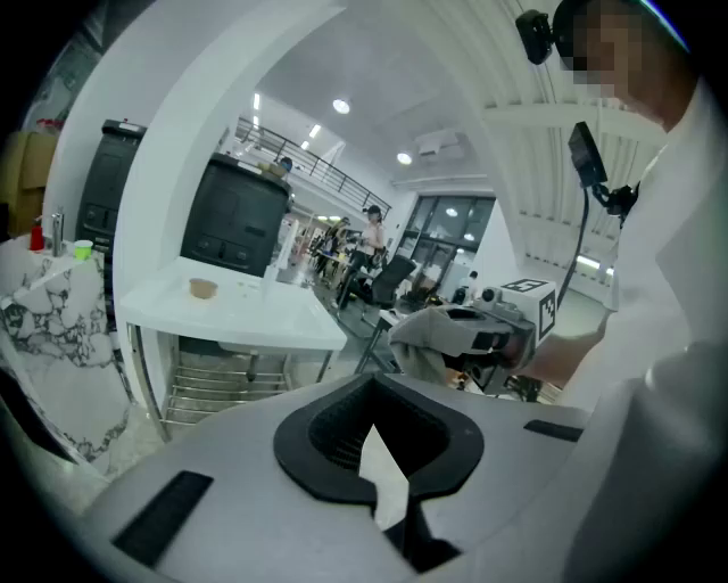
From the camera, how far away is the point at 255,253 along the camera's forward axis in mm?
896

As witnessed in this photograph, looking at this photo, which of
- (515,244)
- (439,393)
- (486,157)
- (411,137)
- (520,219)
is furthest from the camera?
(411,137)

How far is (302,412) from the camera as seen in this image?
60 mm

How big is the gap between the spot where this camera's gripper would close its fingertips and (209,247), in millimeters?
1113

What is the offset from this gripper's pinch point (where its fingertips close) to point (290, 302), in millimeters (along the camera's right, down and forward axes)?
(-388, 7, 693)

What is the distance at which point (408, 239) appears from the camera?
572.3 centimetres

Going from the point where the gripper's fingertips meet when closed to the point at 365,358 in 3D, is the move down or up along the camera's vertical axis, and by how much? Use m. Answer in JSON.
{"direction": "down", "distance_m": 0.507}

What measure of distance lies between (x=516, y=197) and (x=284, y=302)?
271.8 cm

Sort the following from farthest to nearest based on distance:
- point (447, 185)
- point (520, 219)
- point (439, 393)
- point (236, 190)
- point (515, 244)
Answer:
point (447, 185), point (515, 244), point (520, 219), point (236, 190), point (439, 393)

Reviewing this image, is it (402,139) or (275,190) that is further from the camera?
(402,139)

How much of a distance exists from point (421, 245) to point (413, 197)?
1.741m

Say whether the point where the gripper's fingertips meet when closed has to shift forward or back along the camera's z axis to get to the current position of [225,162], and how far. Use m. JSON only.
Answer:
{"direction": "forward", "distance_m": 0.497}

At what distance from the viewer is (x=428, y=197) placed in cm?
534.9

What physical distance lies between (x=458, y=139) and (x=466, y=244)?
2.619 m

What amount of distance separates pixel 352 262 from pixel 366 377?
2.154m

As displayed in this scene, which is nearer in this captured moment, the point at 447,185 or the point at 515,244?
the point at 515,244

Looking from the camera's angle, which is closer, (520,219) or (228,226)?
(228,226)

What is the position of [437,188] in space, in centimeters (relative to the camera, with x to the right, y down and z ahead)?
(212.8, -314.2, 470.2)

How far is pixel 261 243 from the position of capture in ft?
2.944

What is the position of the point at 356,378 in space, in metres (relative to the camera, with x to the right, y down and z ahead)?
(-0.007, 0.052, 0.095)

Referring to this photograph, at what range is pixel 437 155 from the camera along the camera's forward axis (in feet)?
12.146

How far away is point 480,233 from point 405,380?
5.104 metres

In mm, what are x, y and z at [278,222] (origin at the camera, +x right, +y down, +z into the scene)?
(-531, -397, 914)

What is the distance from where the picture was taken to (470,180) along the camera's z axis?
12.578 ft

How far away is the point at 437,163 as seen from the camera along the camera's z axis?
399.0 cm

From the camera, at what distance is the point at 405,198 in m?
5.655

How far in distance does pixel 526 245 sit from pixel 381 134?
4.350 m
